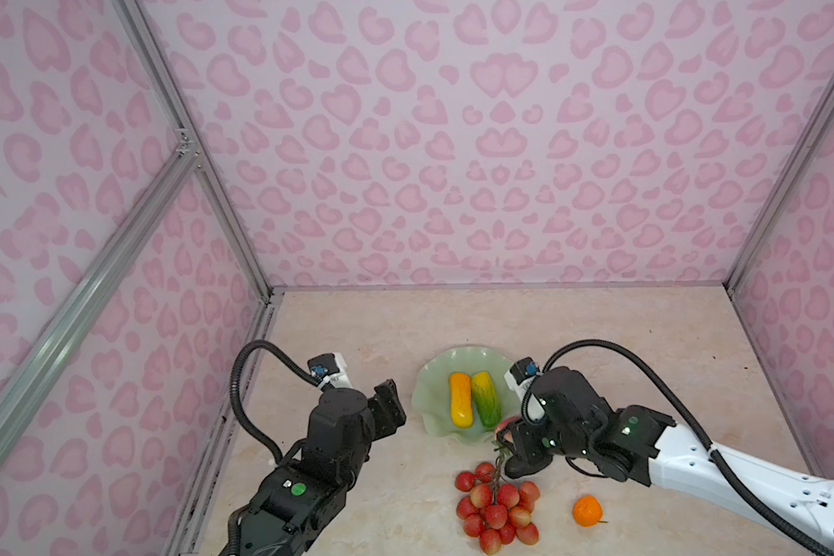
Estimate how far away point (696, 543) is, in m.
0.85
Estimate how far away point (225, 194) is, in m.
1.05
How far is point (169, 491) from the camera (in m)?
0.92
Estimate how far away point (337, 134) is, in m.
0.97
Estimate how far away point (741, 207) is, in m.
1.09
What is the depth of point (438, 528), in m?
0.86
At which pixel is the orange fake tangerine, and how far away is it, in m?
(587, 511), 0.838 m
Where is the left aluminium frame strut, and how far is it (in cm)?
(183, 157), 90.9 cm
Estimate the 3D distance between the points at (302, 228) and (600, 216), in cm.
68.6
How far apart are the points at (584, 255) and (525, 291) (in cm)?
16.8
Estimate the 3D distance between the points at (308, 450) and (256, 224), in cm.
72.8
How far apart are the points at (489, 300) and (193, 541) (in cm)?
77.8
